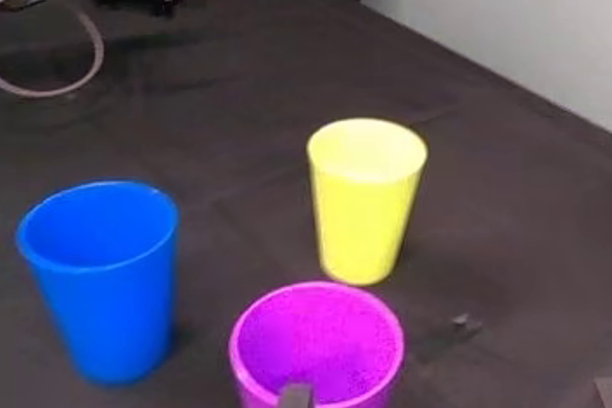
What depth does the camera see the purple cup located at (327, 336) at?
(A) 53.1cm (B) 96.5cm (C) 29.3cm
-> (C)
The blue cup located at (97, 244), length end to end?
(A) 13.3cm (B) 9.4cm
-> (B)
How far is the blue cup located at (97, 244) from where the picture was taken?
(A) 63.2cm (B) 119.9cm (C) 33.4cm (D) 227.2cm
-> (C)
